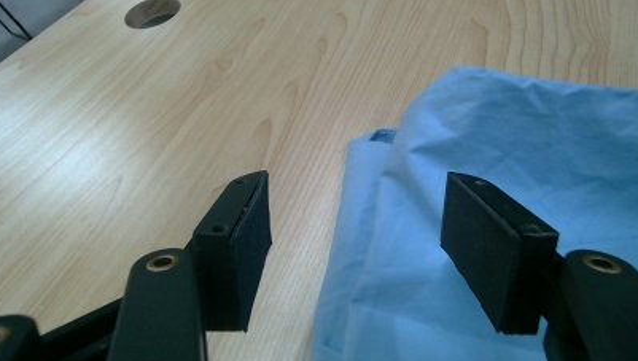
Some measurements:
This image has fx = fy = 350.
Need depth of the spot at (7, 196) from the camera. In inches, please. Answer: It's 8.0in away.
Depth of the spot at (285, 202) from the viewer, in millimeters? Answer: I'd say 175mm.
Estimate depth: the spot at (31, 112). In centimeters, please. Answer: Depth: 24.6cm.
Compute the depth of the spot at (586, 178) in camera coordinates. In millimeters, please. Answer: 154mm from the camera.
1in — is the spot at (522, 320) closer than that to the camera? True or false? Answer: False
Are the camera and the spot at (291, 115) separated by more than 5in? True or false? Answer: True
